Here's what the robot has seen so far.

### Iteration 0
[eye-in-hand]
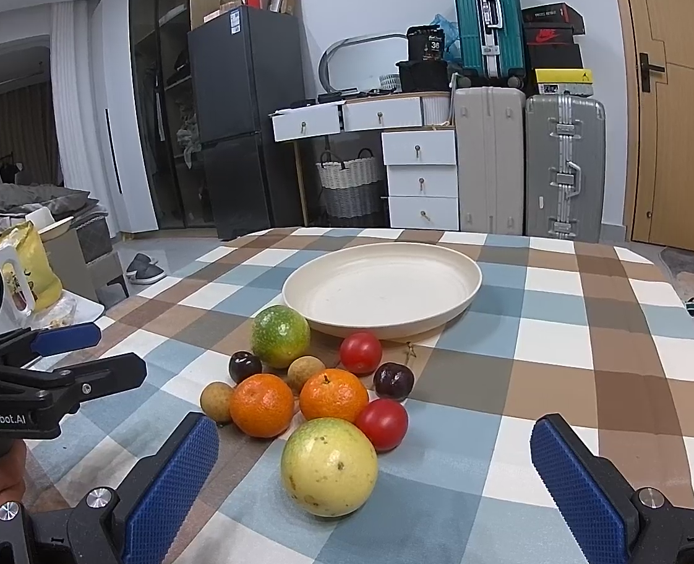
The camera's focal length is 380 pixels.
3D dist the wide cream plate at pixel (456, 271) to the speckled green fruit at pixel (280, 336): 21.4 cm
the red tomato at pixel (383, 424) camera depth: 19.7 cm

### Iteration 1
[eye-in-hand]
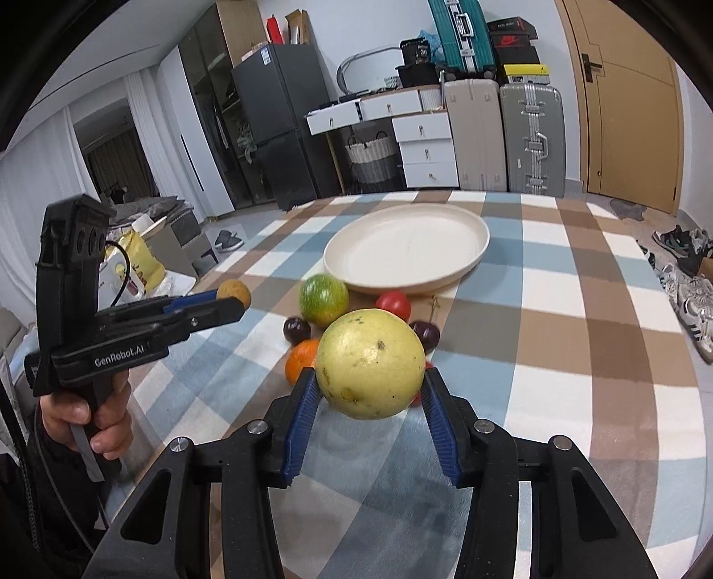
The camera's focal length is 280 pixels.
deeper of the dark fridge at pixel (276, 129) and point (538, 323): The dark fridge at pixel (276, 129)
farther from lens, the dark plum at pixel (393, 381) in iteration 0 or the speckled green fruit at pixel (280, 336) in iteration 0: The speckled green fruit
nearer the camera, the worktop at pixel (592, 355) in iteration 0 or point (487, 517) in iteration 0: Point (487, 517) in iteration 0
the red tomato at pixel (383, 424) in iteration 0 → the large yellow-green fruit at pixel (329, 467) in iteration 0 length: 5.5 cm
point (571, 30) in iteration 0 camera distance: 117.3 cm
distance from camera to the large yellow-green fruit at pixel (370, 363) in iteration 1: 9.5 cm
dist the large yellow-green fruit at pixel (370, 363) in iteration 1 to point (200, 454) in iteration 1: 6.7 cm
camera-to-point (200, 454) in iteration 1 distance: 6.5 cm
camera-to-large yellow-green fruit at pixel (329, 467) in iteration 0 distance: 15.0 cm
